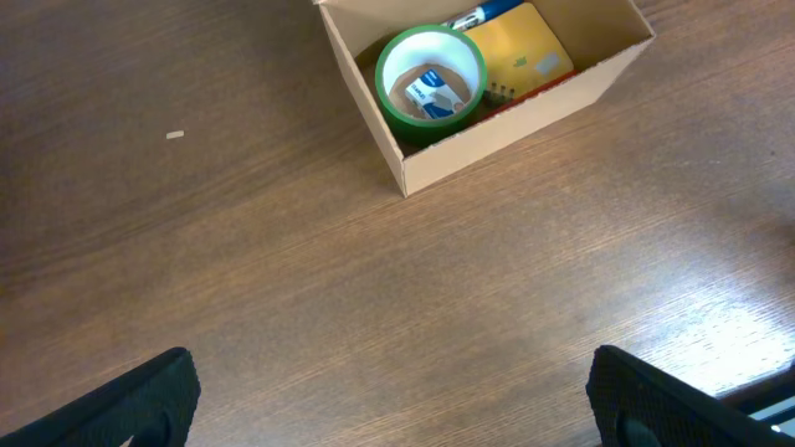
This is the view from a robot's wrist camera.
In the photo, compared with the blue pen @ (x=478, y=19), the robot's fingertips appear lower.
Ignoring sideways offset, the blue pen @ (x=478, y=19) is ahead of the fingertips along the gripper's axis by 34.6 centimetres.
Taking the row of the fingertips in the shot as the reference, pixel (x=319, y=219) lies above it.
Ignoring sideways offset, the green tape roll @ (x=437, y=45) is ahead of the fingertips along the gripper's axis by 30.8 centimetres.
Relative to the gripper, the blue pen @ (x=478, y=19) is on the right.
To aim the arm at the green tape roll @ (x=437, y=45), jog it 3.4 centimetres right and 5.8 centimetres up.
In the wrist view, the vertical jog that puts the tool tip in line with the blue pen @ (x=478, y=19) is 7.9 centimetres up.
